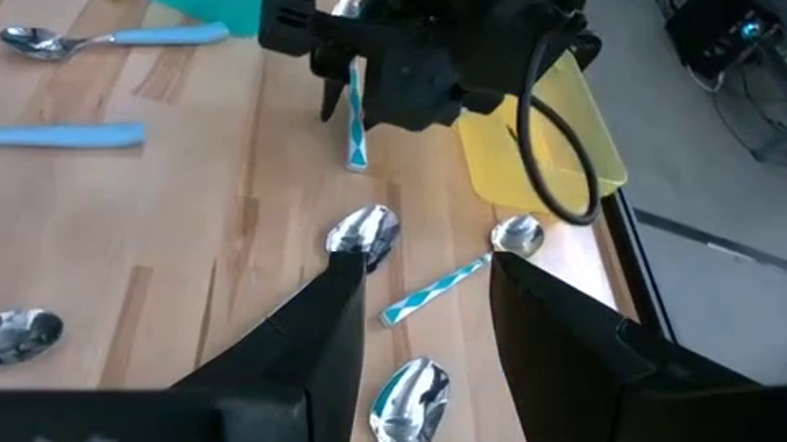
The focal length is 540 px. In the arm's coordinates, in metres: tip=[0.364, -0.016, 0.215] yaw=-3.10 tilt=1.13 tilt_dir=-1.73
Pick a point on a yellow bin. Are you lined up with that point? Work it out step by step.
Yellow bin: pixel (485, 133)
Where the gripper would land if lowered vertically: below the image
Error right in the image ≈ 0.150 m
Error up in the image ≈ 0.286 m
Image right, in the arm's axes = (cos(yaw), sin(yaw)) = (cos(-3.10), sin(-3.10)) = (-0.999, -0.042)
Image up, in the arm's axes = (-sin(yaw), cos(yaw)) = (0.042, -0.999)
Move = error right × image right + error up × image up = 0.150 × (-0.999, -0.042) + 0.286 × (0.042, -0.999) = (-0.138, -0.292) m
New position = tip + move = (0.364, -0.016) + (-0.138, -0.292) = (0.226, -0.308) m
Distance to move = √((-0.138)² + (-0.292)²) = 0.323 m
Lined up (within 0.02 m)? 0.323 ≥ 0.02, so no
